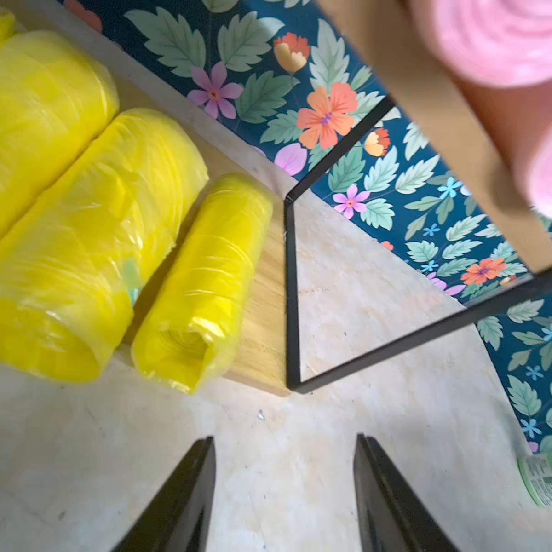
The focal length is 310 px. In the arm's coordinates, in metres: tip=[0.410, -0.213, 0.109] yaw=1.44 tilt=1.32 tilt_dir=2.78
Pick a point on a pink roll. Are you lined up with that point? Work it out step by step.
Pink roll: pixel (508, 43)
Going straight down, the gripper lands at: (159, 501)
Error right in the picture ≈ -0.028 m, ignoring height (the point only appears right of the landing spot because of the viewpoint)
Error up in the picture ≈ 0.040 m
Picture right, in the arm's axes = (cos(yaw), sin(yaw)) = (cos(1.44), sin(1.44)) = (0.130, 0.991)
Picture up, in the arm's axes = (-sin(yaw), cos(yaw)) = (-0.991, 0.130)
Move = error right × picture right + error up × picture up = -0.028 × (0.130, 0.991) + 0.040 × (-0.991, 0.130) = (-0.043, -0.023) m
Target = tip + move = (0.410, -0.213) + (-0.043, -0.023) = (0.367, -0.236) m
Length of the move = √((-0.043)² + (-0.023)²) = 0.049 m
Lined up (within 0.02 m)? 0.049 ≥ 0.02, so no
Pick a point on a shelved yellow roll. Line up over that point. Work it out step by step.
Shelved yellow roll: pixel (171, 355)
Going straight down, the gripper lands at: (159, 501)
Error right in the picture ≈ -0.022 m, ignoring height (the point only appears right of the landing spot because of the viewpoint)
Error up in the picture ≈ 0.052 m
Picture right, in the arm's axes = (cos(yaw), sin(yaw)) = (cos(1.44), sin(1.44)) = (0.130, 0.991)
Picture up, in the arm's axes = (-sin(yaw), cos(yaw)) = (-0.991, 0.130)
Move = error right × picture right + error up × picture up = -0.022 × (0.130, 0.991) + 0.052 × (-0.991, 0.130) = (-0.054, -0.015) m
Target = tip + move = (0.410, -0.213) + (-0.054, -0.015) = (0.356, -0.228) m
Length of the move = √((-0.054)² + (-0.015)²) = 0.056 m
Lined up before moving (within 0.02 m)? 0.056 ≥ 0.02, so no
